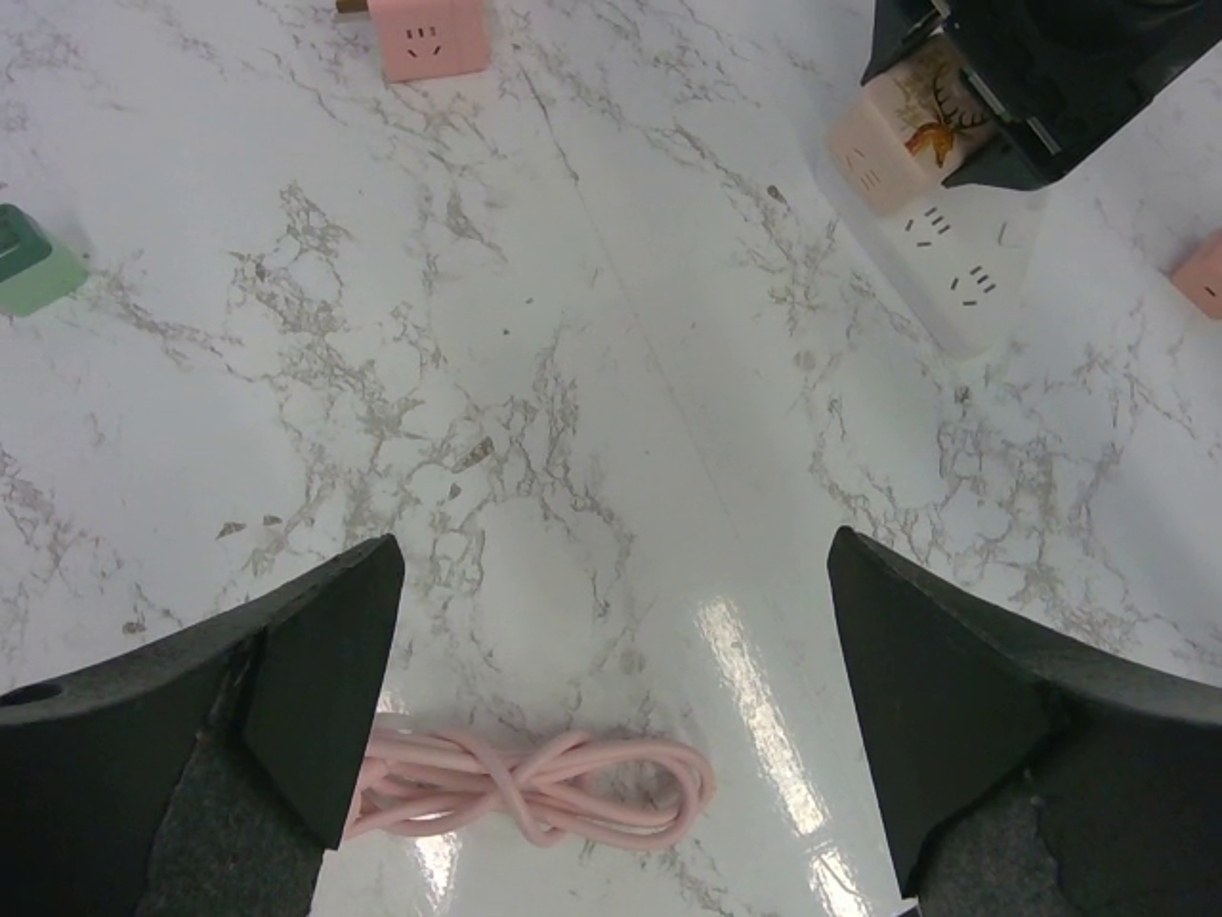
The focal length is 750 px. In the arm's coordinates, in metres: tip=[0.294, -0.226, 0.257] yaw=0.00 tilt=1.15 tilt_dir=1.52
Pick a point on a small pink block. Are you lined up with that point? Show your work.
Small pink block: at (430, 37)
Where the gripper would land if it went straight down: (566, 625)
Error right in the picture ≈ -0.083 m
Error up in the picture ≈ 0.313 m
Picture right, in the arm's axes = (cos(yaw), sin(yaw)) = (cos(0.00), sin(0.00)) = (1.000, 0.000)
Picture up, in the arm's axes = (-sin(yaw), cos(yaw)) = (0.000, 1.000)
Move = error right · picture right + error up · picture up = -0.083 · (1.000, 0.000) + 0.313 · (0.000, 1.000) = (-0.083, 0.313) m
Target = tip + move = (0.294, -0.226) + (-0.083, 0.313) = (0.211, 0.087) m
Length of the move = √((-0.083)² + 0.313²) = 0.324 m
Lined up (within 0.02 m)? 0.324 ≥ 0.02, so no
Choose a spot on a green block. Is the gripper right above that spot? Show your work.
Green block: at (41, 272)
Where the gripper would land if it went straight down: (566, 625)
Error right in the picture ≈ -0.262 m
Error up in the picture ≈ 0.165 m
Picture right, in the arm's axes = (cos(yaw), sin(yaw)) = (cos(0.00), sin(0.00)) = (1.000, 0.000)
Picture up, in the arm's axes = (-sin(yaw), cos(yaw)) = (0.000, 1.000)
Move = error right · picture right + error up · picture up = -0.262 · (1.000, 0.000) + 0.165 · (0.000, 1.000) = (-0.262, 0.165) m
Target = tip + move = (0.294, -0.226) + (-0.262, 0.165) = (0.032, -0.061) m
Length of the move = √((-0.262)² + 0.165²) = 0.310 m
Lined up (within 0.02 m)? 0.310 ≥ 0.02, so no
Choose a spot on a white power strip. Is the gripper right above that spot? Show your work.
White power strip: at (951, 253)
Where the gripper would land if it went straight down: (566, 625)
Error right in the picture ≈ 0.211 m
Error up in the picture ≈ 0.203 m
Picture right, in the arm's axes = (cos(yaw), sin(yaw)) = (cos(0.00), sin(0.00)) = (1.000, 0.000)
Picture up, in the arm's axes = (-sin(yaw), cos(yaw)) = (0.000, 1.000)
Move = error right · picture right + error up · picture up = 0.211 · (1.000, 0.000) + 0.203 · (0.000, 1.000) = (0.211, 0.203) m
Target = tip + move = (0.294, -0.226) + (0.211, 0.203) = (0.505, -0.023) m
Length of the move = √(0.211² + 0.203²) = 0.293 m
Lined up (within 0.02 m)? 0.293 ≥ 0.02, so no
